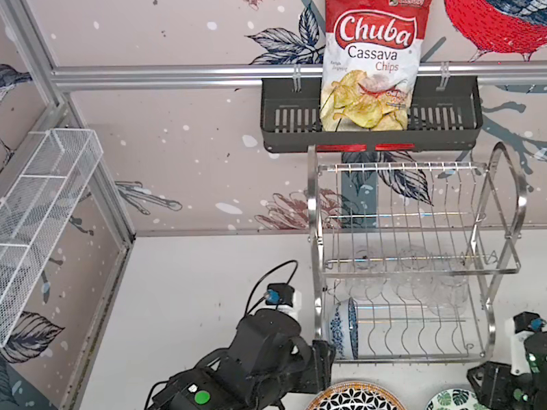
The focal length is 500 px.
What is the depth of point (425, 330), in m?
0.990
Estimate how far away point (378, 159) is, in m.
1.137
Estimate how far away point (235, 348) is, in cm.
55.1
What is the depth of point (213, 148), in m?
1.098
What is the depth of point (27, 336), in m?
0.904
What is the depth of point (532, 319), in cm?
72.2
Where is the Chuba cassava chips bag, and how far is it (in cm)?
(373, 37), 84.3 cm
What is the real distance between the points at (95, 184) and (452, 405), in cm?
91.2
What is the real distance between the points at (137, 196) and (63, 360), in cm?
41.4
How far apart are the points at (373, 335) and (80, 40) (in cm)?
77.9
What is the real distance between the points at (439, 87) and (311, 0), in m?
0.282
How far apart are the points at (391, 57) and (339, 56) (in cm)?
8.9
